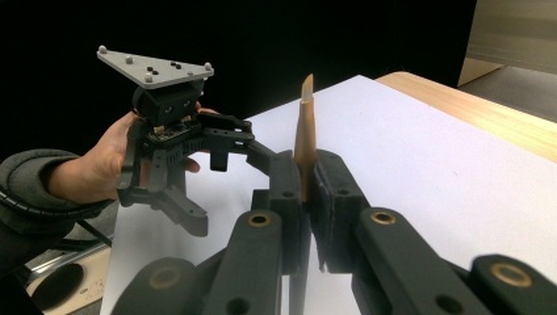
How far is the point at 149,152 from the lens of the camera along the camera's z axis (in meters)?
0.234

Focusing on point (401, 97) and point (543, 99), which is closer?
point (401, 97)

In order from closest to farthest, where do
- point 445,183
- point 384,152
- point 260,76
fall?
point 445,183
point 384,152
point 260,76

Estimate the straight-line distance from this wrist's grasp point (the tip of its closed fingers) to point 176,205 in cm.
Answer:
11.7

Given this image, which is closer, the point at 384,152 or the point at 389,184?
the point at 389,184

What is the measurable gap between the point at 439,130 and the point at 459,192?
0.121 m

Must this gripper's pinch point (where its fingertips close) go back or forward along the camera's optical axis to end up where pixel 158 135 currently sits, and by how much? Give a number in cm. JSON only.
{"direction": "forward", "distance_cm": 12.2}

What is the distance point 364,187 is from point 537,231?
0.519 feet

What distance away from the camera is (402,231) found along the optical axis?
6.4cm

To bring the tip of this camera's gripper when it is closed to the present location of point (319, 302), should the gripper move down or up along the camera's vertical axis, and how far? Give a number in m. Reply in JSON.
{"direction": "down", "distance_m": 0.119}

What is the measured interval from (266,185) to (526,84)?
1902mm

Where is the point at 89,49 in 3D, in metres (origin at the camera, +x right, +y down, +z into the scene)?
(-0.520, -0.298, 0.784)

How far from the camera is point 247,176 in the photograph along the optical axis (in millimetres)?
410

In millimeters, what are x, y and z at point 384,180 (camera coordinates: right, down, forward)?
(128, 29, 343)

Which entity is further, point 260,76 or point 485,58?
point 485,58

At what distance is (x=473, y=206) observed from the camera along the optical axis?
0.936ft

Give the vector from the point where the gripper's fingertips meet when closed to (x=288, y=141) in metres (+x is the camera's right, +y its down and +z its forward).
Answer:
(0.008, -0.032, 0.349)

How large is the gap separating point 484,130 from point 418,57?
3.508ft

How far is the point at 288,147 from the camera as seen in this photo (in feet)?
1.468

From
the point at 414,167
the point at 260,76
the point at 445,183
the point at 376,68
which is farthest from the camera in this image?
the point at 376,68

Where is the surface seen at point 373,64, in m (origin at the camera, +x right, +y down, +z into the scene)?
(0.427, -0.410, 1.270)

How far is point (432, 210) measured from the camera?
0.960 ft

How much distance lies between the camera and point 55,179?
28.3cm

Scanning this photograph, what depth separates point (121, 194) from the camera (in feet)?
0.658

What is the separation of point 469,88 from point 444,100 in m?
1.515

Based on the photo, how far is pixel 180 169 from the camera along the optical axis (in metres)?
0.252
